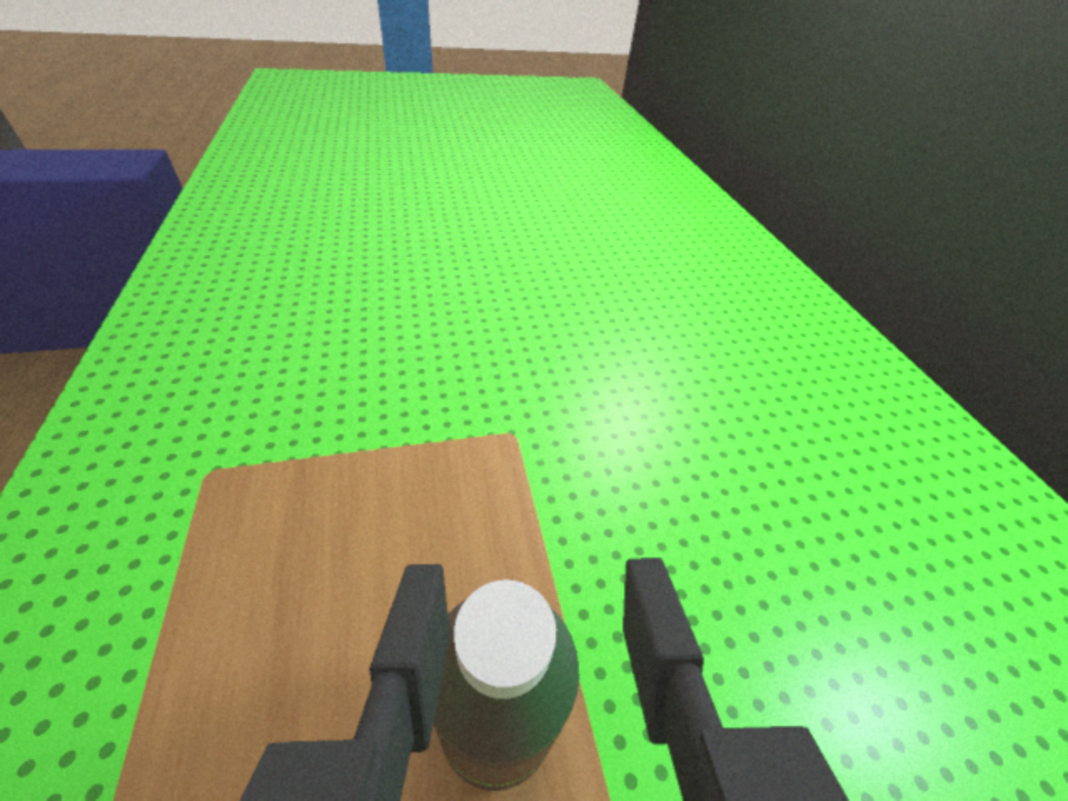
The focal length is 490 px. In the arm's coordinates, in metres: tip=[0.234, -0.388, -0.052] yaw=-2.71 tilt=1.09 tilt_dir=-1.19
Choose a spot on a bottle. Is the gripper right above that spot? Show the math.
Bottle: at (501, 671)
Going straight down, the gripper lands at: (525, 646)
Gap right in the image ~ -0.007 m
Gap up in the image ~ -0.006 m
Image right, in the arm's axes = (cos(yaw), sin(yaw)) = (cos(-2.71), sin(-2.71)) = (-0.908, -0.418)
Image up, in the arm's axes = (-sin(yaw), cos(yaw)) = (0.418, -0.908)
Move = gap right * image right + gap up * image up = -0.007 * (-0.908, -0.418) + (-0.006) * (0.418, -0.908) = (0.004, 0.008) m
New position = tip + move = (0.234, -0.388) + (0.004, 0.008) = (0.238, -0.380) m
Length of the move = sqrt(0.004**2 + 0.008**2) = 0.009 m
Lined up (within 0.02 m)? 0.009 < 0.02, so yes
